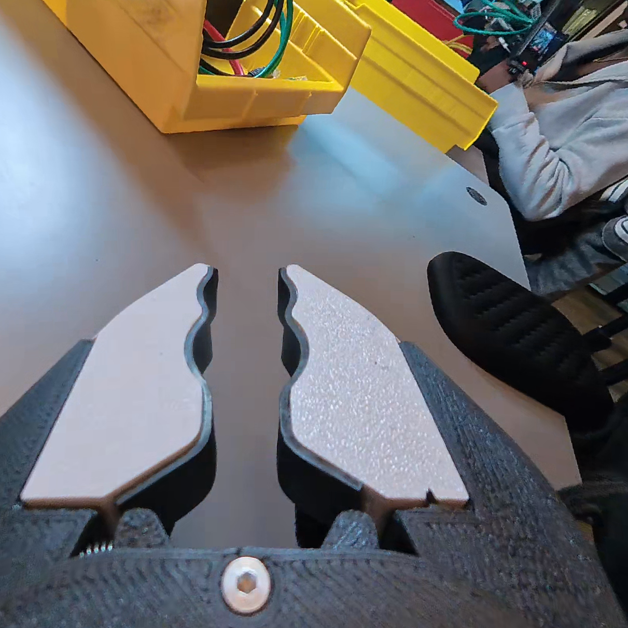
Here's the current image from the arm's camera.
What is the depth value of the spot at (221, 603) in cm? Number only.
4.8
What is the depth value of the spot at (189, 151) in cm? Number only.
29.4
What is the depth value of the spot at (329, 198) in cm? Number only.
37.2
